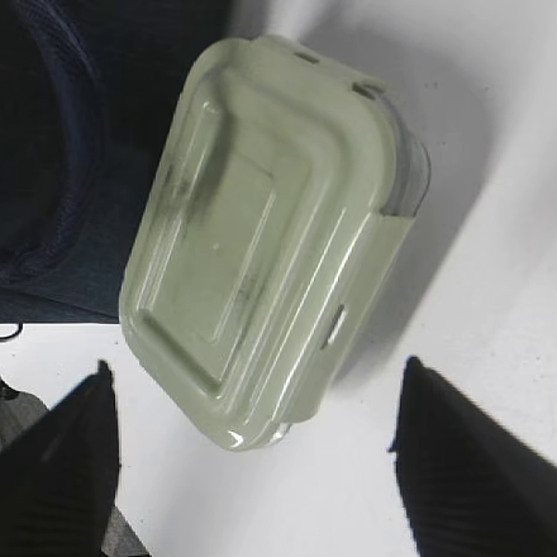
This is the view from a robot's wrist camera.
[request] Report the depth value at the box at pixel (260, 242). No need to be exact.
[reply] Approx. 0.22 meters.
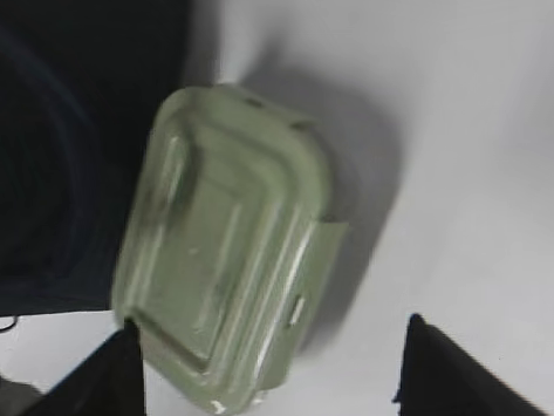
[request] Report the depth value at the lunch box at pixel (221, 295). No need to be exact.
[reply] Approx. 0.25 meters.
